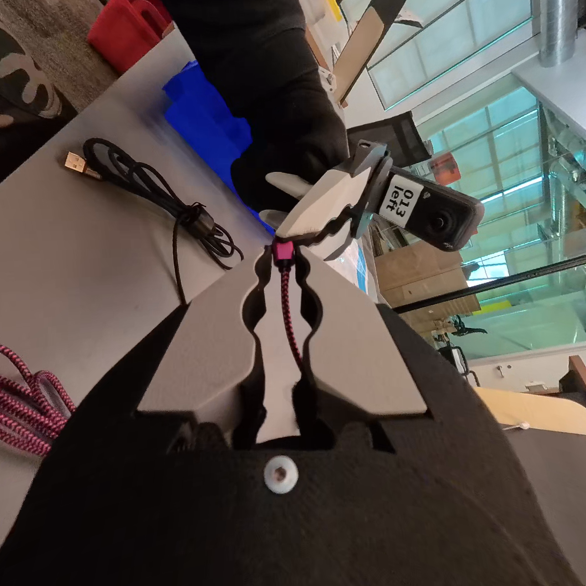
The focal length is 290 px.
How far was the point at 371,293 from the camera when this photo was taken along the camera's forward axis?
84.1 centimetres

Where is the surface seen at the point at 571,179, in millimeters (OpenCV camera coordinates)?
(4132, -1705, 4305)

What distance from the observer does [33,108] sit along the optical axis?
0.232m

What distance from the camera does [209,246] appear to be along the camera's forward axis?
0.319 metres

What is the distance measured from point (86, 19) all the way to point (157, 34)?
309mm

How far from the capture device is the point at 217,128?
326mm

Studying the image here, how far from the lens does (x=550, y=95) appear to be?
339.1cm

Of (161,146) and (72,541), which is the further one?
(161,146)

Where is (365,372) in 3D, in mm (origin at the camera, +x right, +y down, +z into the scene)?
(18, 19, 74)

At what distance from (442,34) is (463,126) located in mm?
1320

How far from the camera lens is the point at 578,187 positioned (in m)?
4.216

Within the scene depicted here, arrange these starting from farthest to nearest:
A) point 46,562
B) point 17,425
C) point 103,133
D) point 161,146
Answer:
point 161,146 → point 103,133 → point 17,425 → point 46,562

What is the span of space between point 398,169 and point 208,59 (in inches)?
7.40

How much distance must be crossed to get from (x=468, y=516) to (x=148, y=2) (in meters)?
1.687

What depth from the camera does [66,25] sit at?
39.65 inches

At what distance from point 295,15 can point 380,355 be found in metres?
0.277

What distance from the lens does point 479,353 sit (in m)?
4.847

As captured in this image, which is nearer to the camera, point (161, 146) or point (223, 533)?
point (223, 533)

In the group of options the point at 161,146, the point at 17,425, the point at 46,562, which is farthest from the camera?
the point at 161,146

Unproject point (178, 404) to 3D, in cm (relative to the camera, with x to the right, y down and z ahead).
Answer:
(-2.6, 2.5, 6.5)

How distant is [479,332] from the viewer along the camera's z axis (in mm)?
5032

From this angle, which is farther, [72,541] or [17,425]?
[17,425]

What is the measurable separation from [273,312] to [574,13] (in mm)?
5268
